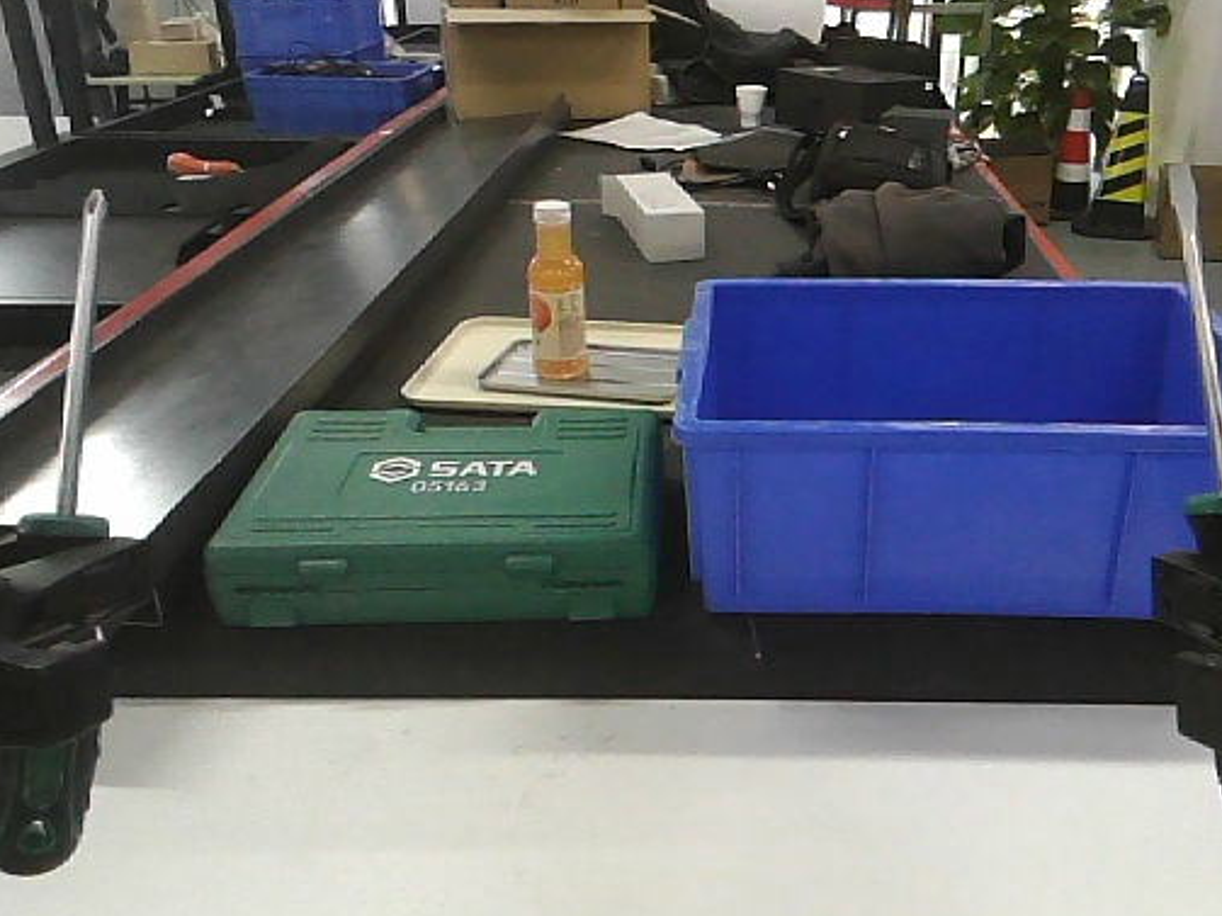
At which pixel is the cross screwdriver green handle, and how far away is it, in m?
(37, 803), 0.357 m
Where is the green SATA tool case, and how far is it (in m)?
(363, 516), 0.960 m
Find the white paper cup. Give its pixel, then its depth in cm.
(749, 98), 276.8 cm
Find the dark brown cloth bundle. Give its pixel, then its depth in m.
(878, 229), 1.584 m
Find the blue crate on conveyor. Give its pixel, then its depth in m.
(355, 100), 2.994 m
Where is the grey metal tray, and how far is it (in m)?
(630, 372), 1.394 m
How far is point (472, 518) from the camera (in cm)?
95.6
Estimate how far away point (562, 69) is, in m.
2.678
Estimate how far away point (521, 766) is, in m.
0.860
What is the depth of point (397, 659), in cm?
93.8
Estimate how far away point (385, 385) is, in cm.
137.3
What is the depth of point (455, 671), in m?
0.932
